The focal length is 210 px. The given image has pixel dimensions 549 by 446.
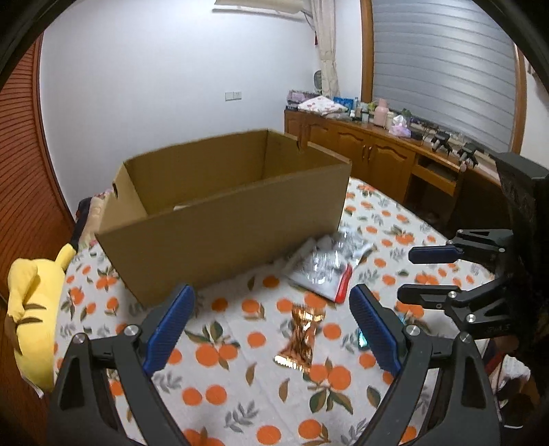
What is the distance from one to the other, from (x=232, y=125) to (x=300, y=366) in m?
2.164

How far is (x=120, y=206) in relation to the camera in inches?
8.97

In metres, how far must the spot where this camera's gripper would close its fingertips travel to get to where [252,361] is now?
0.108

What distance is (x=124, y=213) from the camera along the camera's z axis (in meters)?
0.234

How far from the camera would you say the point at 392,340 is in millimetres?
64

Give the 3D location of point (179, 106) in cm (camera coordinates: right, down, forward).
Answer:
(-85.2, -111.3, 156.2)

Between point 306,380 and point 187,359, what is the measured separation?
0.119 meters

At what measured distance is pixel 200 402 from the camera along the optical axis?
136 mm

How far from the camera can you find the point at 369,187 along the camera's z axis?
46.6 cm

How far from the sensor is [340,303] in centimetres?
22.9

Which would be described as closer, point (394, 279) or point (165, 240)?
point (165, 240)

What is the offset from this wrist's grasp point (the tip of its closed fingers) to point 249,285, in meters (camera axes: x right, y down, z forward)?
(-0.029, 0.036, 0.122)

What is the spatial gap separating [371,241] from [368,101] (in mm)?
1902

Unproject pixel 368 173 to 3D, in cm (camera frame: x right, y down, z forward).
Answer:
(72.4, -41.2, 145.8)

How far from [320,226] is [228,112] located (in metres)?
1.985

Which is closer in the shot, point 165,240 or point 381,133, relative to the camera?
point 165,240

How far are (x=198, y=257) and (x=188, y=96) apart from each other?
194.7cm

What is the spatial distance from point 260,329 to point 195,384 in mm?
92

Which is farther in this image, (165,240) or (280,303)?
(280,303)

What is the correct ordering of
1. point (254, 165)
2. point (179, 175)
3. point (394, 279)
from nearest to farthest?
point (394, 279) → point (179, 175) → point (254, 165)

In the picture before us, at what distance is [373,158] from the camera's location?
136.0 centimetres

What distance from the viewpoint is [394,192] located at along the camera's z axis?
4.253 feet

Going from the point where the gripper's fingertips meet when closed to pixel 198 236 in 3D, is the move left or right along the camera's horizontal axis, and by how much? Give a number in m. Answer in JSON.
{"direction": "left", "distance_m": 0.073}

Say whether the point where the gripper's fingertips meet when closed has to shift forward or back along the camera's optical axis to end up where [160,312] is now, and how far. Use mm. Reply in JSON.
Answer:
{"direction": "back", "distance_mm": 52}

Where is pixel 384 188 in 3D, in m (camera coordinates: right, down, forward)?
(0.810, -0.283, 1.365)

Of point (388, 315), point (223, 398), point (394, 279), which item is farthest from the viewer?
point (394, 279)

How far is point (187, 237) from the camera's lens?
7.52 inches
